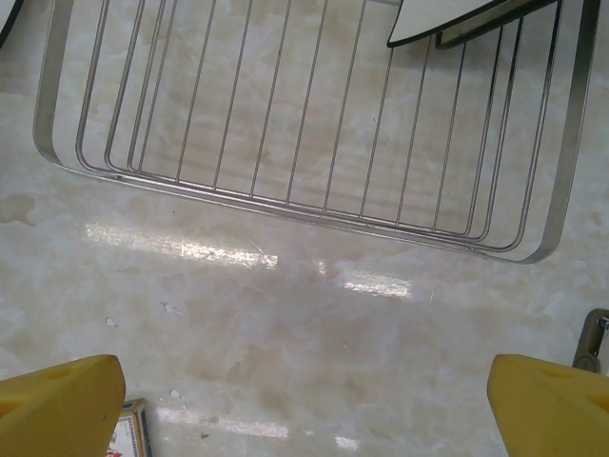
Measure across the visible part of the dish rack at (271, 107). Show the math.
Physical span ~ 32.1 cm
Edge pixels: (45, 53), (579, 134)
Apparent span = sqrt((579 - 45)**2 + (134 - 53)**2) = 540 px
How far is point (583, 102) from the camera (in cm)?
22.4
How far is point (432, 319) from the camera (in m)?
0.324
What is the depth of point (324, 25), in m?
0.330
